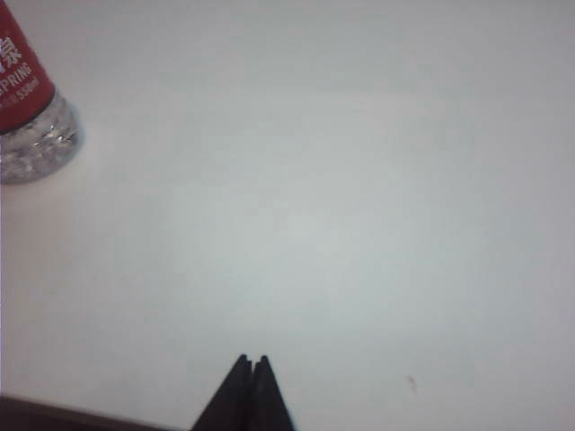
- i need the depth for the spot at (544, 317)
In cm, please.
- Maybe 17 centimetres.
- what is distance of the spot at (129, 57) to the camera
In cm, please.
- About 33 centimetres.
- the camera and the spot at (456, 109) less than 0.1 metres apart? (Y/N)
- N
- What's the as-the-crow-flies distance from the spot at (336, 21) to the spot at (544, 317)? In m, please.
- Best guess: 0.27 metres.
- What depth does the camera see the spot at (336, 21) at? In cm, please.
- The camera is 34 centimetres from the spot at (336, 21).
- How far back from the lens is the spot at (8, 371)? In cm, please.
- That's 17 centimetres.
